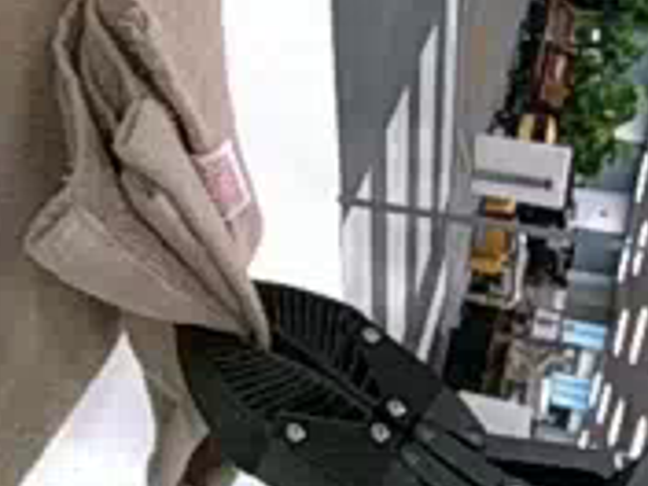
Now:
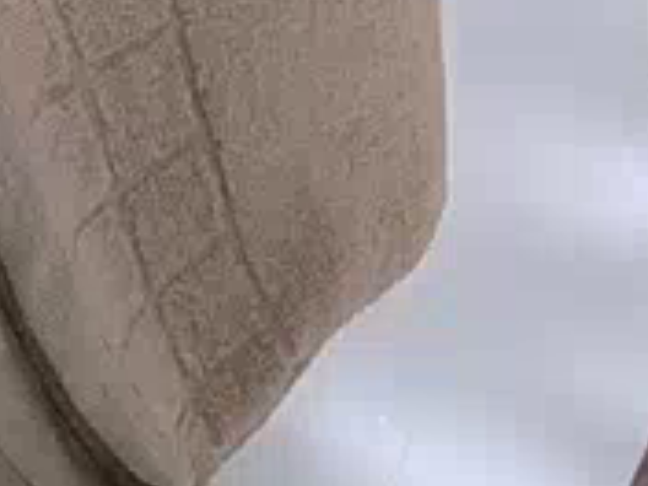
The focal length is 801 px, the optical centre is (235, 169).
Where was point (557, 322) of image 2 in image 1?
hidden
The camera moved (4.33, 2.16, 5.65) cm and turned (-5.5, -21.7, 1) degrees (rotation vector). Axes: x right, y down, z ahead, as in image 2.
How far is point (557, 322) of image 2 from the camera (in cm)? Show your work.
Same point in image 1: hidden, so can't triangulate
Estimated depth ≈ 50.3 cm
